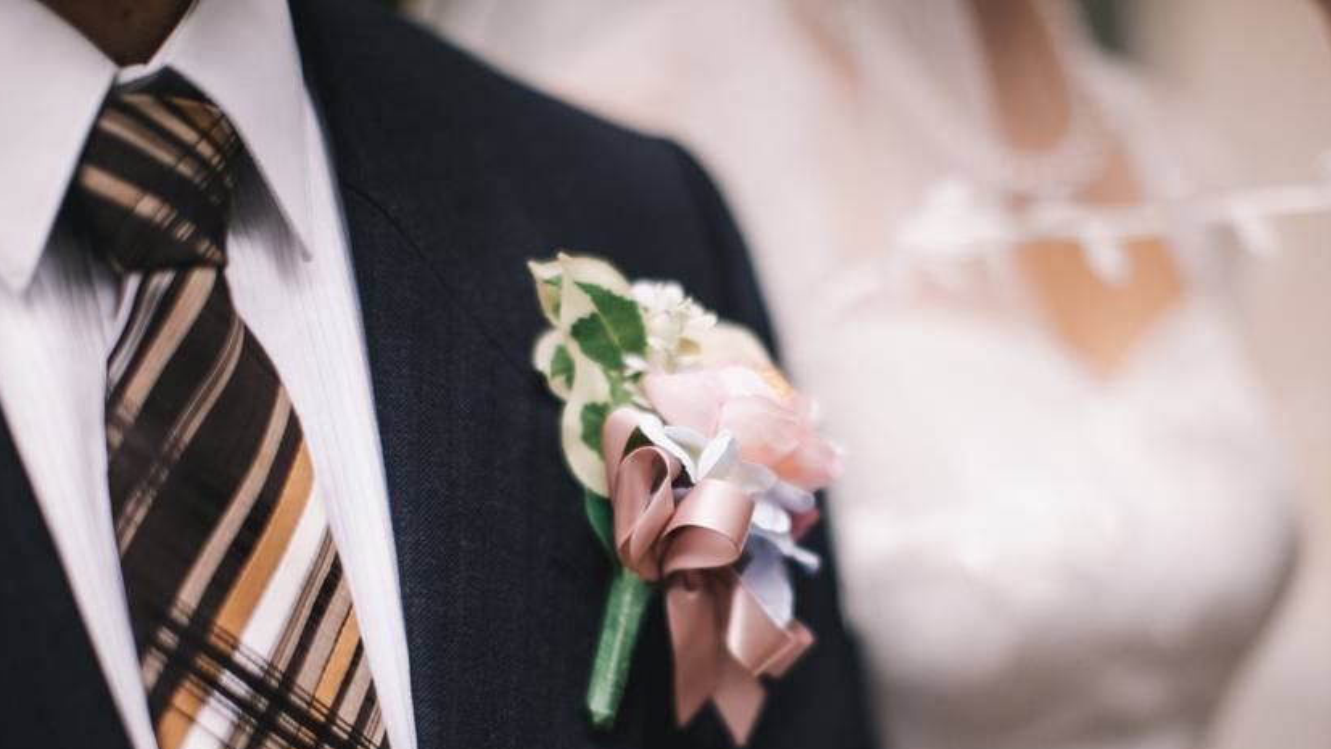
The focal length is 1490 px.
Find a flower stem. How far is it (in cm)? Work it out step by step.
Location: (617, 645)
Opposite edges: (599, 728), (631, 572)
Size in pixels = √((631 - 599)² + (728 - 572)²) = 159 px
Actual size ≈ 3.9 cm
Distance = focal length × actual size / size in pixels = 1490 × 3.9 / 159 = 36.5 cm
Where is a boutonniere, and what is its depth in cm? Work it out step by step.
Location: (684, 482)
Opposite edges: (607, 264), (747, 733)
Size in pixels = √((747 - 607)² + (733 - 264)²) = 489 px
Actual size ≈ 11.8 cm
Distance = focal length × actual size / size in pixels = 1490 × 11.8 / 489 = 36.0 cm
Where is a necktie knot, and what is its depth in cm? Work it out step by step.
Location: (158, 179)
Opposite edges: (153, 269), (163, 86)
Size in pixels = √((163 - 153)² + (269 - 86)²) = 183 px
Actual size ≈ 4.0 cm
Distance = focal length × actual size / size in pixels = 1490 × 4.0 / 183 = 32.6 cm
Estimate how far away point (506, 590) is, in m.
0.35
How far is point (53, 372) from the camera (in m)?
0.32
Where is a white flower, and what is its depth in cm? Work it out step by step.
Location: (671, 324)
Opposite edges: (654, 282), (688, 364)
Size in pixels = √((688 - 654)² + (364 - 282)²) = 89 px
Actual size ≈ 2.2 cm
Distance = focal length × actual size / size in pixels = 1490 × 2.2 / 89 = 36.8 cm
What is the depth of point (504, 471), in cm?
36.5
